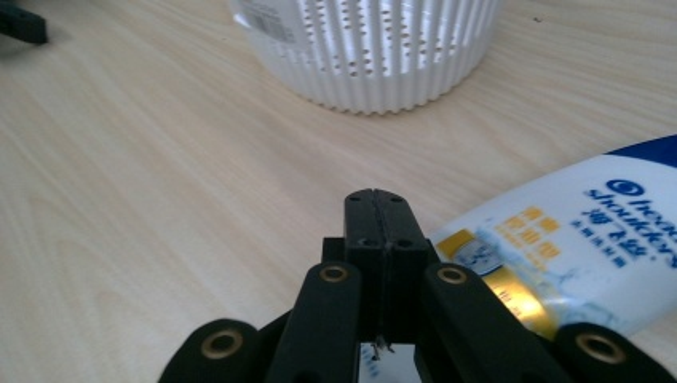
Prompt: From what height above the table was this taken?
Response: about 15 cm

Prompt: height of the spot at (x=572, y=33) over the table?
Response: about 0 cm

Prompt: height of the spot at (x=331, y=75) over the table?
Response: about 3 cm

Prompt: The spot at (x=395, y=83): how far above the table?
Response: about 3 cm

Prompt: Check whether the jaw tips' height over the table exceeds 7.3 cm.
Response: nope

